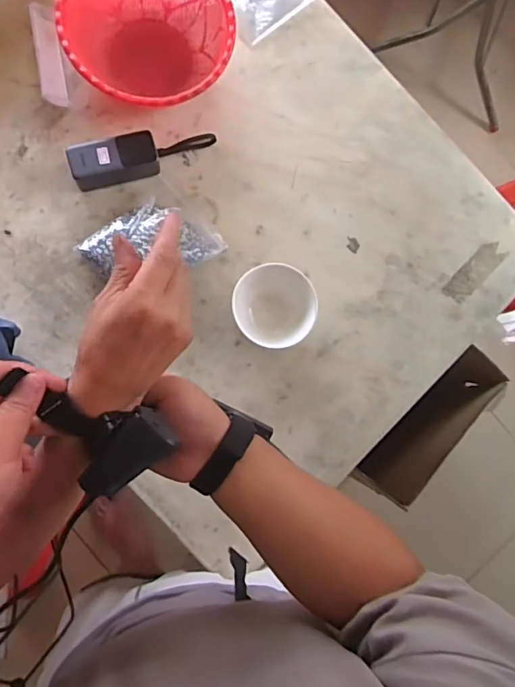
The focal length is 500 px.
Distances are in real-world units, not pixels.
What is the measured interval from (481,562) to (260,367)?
136.8 cm

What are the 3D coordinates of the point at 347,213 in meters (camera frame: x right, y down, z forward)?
(0.153, -0.223, 0.853)

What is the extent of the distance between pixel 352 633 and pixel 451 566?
153.4 cm

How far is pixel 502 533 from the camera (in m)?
1.644

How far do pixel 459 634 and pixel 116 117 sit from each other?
0.825 m

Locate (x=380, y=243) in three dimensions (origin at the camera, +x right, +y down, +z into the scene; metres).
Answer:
(0.209, -0.171, 0.848)

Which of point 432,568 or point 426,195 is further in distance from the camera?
point 432,568

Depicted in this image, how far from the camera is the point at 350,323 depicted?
82.8cm

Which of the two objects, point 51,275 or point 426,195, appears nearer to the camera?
point 51,275

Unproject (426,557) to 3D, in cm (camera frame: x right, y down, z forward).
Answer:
(59.6, 75.6, 175.9)

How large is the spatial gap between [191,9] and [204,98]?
14.6 centimetres

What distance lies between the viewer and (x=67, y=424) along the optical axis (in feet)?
1.204

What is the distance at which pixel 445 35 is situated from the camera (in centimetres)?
162.5

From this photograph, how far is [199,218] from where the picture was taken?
0.806 m

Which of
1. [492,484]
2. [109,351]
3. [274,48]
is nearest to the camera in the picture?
[109,351]

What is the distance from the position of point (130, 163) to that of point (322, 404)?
48.2 cm

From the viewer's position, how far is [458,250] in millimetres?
870

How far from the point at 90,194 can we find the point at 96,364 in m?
0.525

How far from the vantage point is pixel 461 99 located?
169.3cm

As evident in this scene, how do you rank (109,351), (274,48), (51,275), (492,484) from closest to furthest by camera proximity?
1. (109,351)
2. (51,275)
3. (274,48)
4. (492,484)

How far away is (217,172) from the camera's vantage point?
2.717ft

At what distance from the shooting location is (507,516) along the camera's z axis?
64.03 inches

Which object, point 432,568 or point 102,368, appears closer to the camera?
point 102,368
